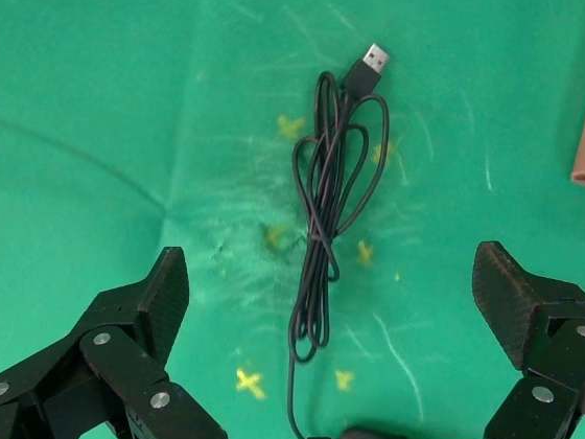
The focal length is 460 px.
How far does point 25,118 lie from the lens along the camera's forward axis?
245 mm

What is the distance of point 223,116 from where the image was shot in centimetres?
26.6

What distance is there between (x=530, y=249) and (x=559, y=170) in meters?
0.059

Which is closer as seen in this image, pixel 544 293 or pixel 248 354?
pixel 544 293

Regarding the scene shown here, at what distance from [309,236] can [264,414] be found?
0.121m

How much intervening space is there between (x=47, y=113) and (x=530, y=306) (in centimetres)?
24.7

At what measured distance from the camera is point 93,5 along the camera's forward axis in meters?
0.246

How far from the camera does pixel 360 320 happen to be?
0.982 ft

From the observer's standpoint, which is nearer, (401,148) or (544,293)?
(544,293)

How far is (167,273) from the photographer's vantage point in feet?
0.429

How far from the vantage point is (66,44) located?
0.805ft

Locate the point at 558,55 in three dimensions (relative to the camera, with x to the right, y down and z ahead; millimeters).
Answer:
(181, -111, 308)

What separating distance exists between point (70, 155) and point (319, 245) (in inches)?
5.80

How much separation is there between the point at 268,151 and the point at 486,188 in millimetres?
151

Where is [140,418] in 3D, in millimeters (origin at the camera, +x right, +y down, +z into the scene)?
(-26, 34, 78)

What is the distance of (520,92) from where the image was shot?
305 millimetres

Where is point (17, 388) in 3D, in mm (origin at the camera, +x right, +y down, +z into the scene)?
(-53, 33, 88)

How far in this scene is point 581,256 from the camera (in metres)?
0.331

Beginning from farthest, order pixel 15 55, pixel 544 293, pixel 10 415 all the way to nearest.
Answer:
pixel 15 55, pixel 544 293, pixel 10 415

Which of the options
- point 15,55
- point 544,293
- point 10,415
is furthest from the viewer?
point 15,55

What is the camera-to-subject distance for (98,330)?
10.3 cm

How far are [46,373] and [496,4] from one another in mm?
321

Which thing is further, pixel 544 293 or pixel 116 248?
pixel 116 248
